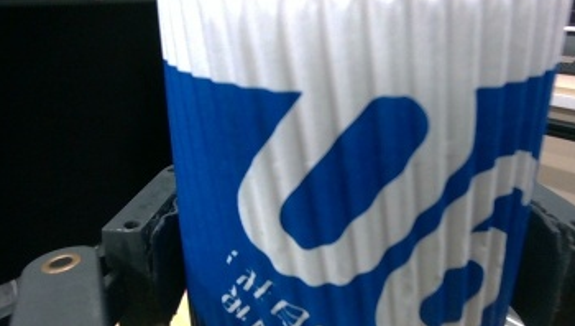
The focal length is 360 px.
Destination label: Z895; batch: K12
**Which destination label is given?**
Z895

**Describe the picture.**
A close-up of a ribbed blue and white paper cup with white lettering, with dark gripper parts on either side.

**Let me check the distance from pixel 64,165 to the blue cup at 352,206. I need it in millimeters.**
1323

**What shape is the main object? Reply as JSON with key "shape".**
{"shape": "cylindrical"}

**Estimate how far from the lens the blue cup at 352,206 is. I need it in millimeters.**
49

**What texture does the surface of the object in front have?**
Vertical ridges

